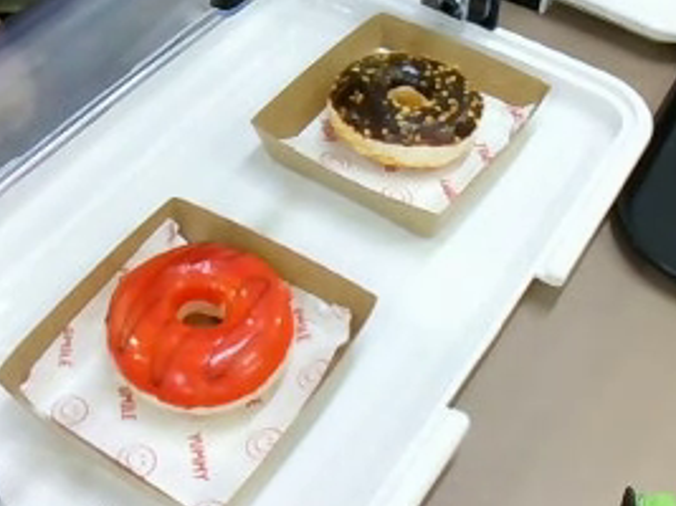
the red-iced donut at pixel (x=201, y=320) how wide
=> 8.9 cm
camera to the dark sprinkled donut at pixel (x=375, y=84) distance pls
=> 55.2 cm
How much jaw opening does the dark sprinkled donut at pixel (x=375, y=84) require?
=> 9.6 cm
How far off is the red-iced donut at pixel (x=201, y=320) from whoever took this picture?
=> 44.7 cm
